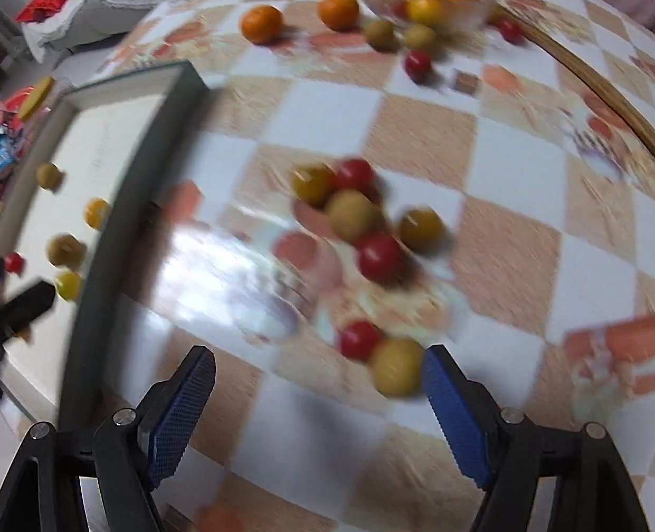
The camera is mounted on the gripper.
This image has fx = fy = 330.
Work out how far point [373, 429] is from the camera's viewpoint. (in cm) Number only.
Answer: 14.2
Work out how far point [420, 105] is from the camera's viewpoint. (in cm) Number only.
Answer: 18.9
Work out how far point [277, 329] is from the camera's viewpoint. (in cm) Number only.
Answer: 16.4
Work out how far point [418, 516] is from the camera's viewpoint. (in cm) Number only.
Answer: 12.4
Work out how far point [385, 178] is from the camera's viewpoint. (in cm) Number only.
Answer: 17.8
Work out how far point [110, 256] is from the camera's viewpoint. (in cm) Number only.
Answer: 17.1
